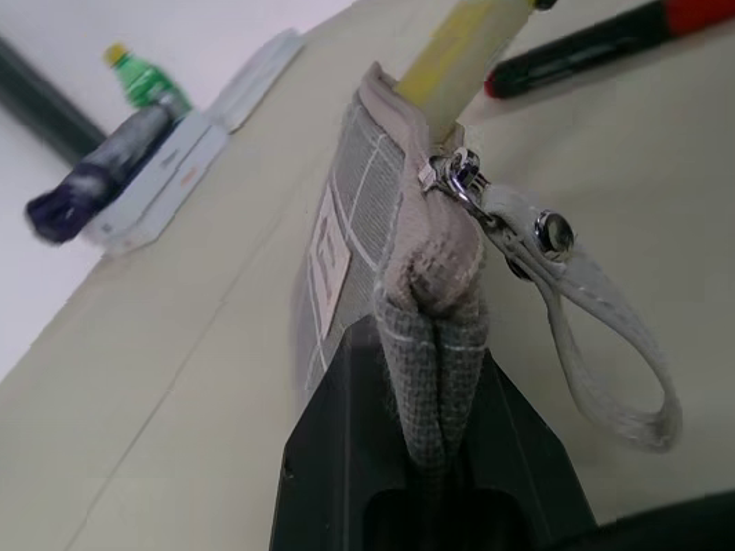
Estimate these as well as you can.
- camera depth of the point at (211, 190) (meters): 0.552
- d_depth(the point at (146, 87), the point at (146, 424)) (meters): 0.344
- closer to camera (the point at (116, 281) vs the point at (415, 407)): point at (415, 407)
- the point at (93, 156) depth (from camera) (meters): 0.564
